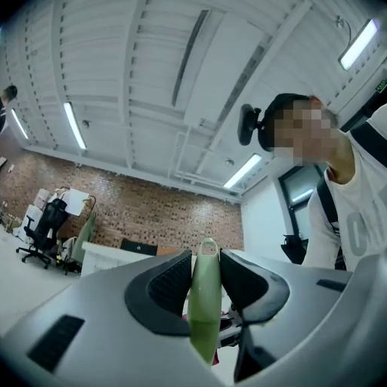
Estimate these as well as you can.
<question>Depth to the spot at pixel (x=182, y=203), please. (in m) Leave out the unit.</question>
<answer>2.96</answer>
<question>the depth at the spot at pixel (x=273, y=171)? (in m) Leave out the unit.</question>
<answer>2.41</answer>
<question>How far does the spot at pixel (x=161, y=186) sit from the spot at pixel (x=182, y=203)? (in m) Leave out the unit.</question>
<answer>0.72</answer>
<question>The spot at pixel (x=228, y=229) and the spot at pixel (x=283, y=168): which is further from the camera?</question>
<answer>spot at pixel (x=228, y=229)</answer>
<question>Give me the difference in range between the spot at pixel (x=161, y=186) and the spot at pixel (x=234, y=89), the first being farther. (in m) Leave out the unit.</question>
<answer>1.67</answer>
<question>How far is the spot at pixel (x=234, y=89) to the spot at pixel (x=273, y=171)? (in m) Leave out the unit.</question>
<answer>2.04</answer>
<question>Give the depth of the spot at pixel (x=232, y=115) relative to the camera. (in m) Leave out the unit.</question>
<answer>1.59</answer>
